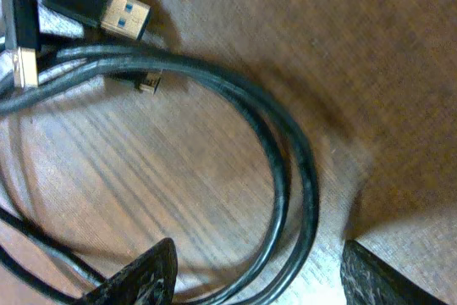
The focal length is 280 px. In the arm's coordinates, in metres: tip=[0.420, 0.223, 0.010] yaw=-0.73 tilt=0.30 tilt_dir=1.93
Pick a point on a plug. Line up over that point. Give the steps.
Plug: at (24, 67)
Where the gripper would land: (269, 229)
Gap right in the image ≈ -0.090 m
Gap up in the image ≈ 0.062 m
Image right, in the arm's axes = (cos(yaw), sin(yaw)) = (cos(-0.73), sin(-0.73)) = (0.745, -0.667)
Image up, in the arm's axes = (-sin(yaw), cos(yaw)) = (0.667, 0.745)
Move = gap right × image right + gap up × image up = -0.090 × (0.745, -0.667) + 0.062 × (0.667, 0.745) = (-0.026, 0.106) m
Goal = tip + move = (0.420, 0.223) + (-0.026, 0.106) = (0.394, 0.329) m
Distance to move = √((-0.026)² + 0.106²) = 0.109 m
Lined up already (within 0.02 m)? 0.109 ≥ 0.02, so no
